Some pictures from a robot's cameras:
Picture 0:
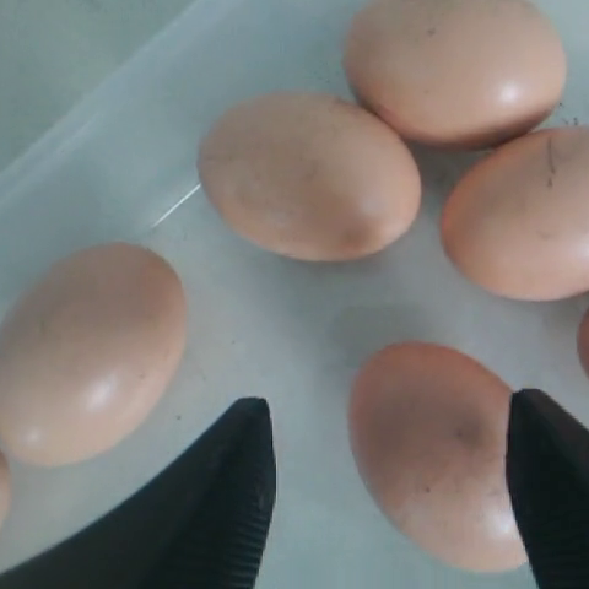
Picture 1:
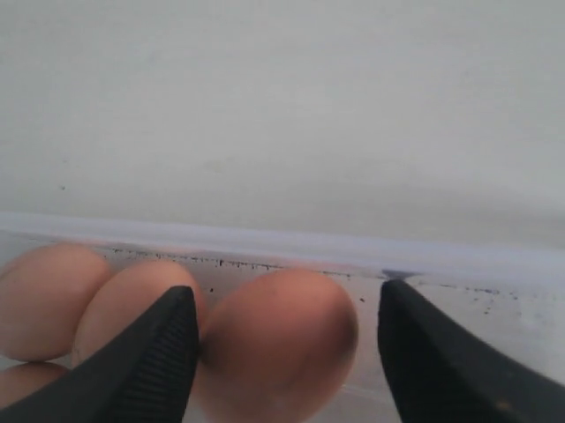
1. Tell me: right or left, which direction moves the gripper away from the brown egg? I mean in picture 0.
right
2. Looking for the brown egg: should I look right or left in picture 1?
left
